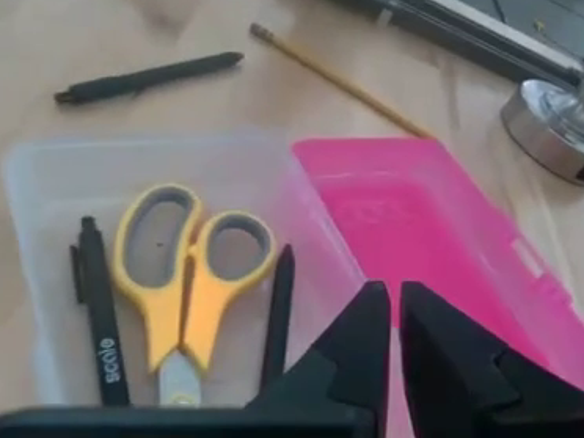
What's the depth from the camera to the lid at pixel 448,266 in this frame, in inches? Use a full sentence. Seen from the camera, the lid at pixel 448,266 lies at a depth of 12.5 inches.
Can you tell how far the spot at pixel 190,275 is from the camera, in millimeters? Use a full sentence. In this image, the depth of the spot at pixel 190,275 is roughly 243 millimeters.
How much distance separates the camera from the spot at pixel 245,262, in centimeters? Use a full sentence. The distance between the lens and the spot at pixel 245,262 is 25.9 centimeters.
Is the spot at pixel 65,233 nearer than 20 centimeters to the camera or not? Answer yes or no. no
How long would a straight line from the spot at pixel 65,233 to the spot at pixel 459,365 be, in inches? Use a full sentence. The Euclidean distance from the spot at pixel 65,233 to the spot at pixel 459,365 measures 8.4 inches.
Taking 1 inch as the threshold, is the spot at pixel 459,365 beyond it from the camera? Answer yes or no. yes
